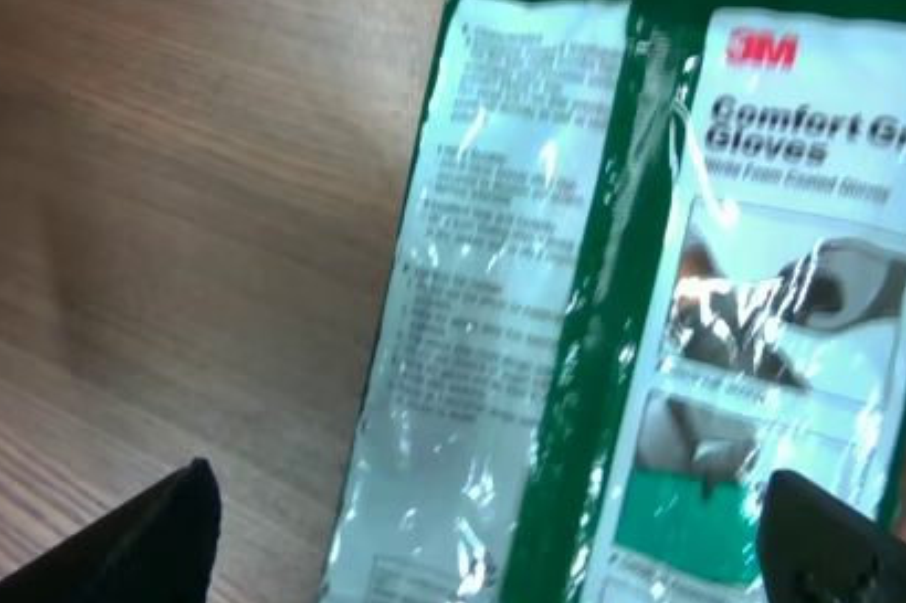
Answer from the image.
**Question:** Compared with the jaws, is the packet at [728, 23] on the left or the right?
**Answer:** right

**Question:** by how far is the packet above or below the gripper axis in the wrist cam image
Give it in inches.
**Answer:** up 1.8in

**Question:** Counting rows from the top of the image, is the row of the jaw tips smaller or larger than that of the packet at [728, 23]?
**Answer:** larger

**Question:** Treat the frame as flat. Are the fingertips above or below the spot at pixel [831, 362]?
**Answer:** below

